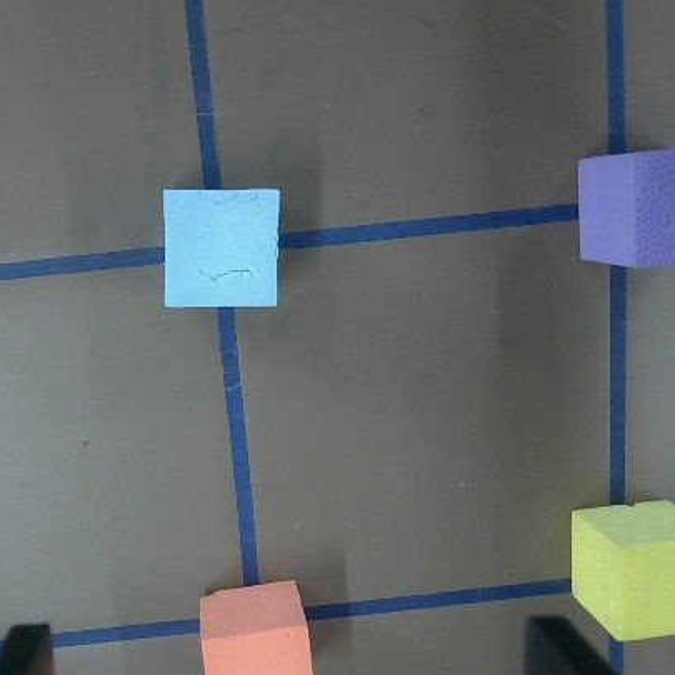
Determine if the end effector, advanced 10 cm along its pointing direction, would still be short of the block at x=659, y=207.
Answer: yep
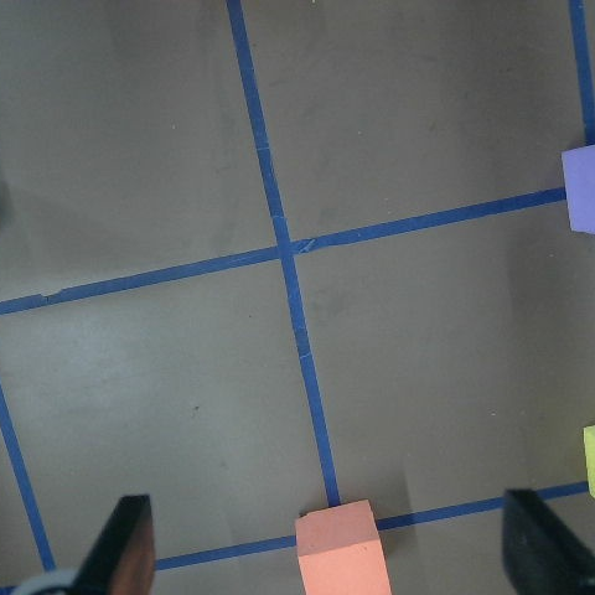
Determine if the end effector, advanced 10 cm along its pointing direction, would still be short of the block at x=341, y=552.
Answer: yep
